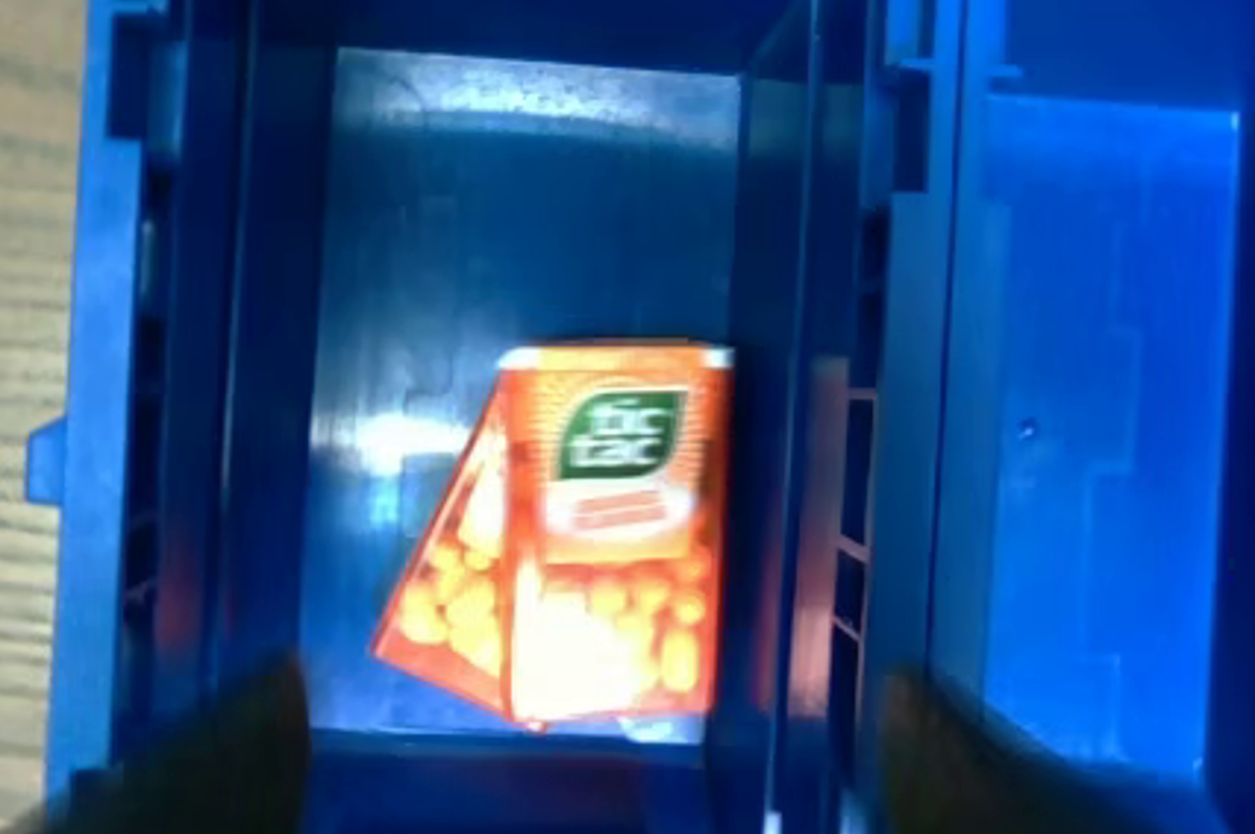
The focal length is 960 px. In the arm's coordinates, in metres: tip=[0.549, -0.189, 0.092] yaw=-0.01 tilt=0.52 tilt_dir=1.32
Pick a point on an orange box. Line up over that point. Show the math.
Orange box: at (580, 535)
Spot straight below the gripper: (550, 601)
Gap right in the image: about 0.004 m
Gap up in the image: about 0.011 m
Image right, in the arm's axes = (cos(yaw), sin(yaw)) = (cos(-0.01), sin(-0.01)) = (1.000, -0.010)
Image up, in the arm's axes = (-sin(yaw), cos(yaw)) = (0.010, 1.000)
Move = gap right * image right + gap up * image up = 0.004 * (1.000, -0.010) + 0.011 * (0.010, 1.000) = (0.004, 0.011) m
Goal = tip + move = (0.549, -0.189) + (0.004, 0.011) = (0.553, -0.178) m
Length of the move = sqrt(0.004^2 + 0.011^2) = 0.012 m
Lined up already (within 0.02 m)? 0.012 < 0.02, so yes
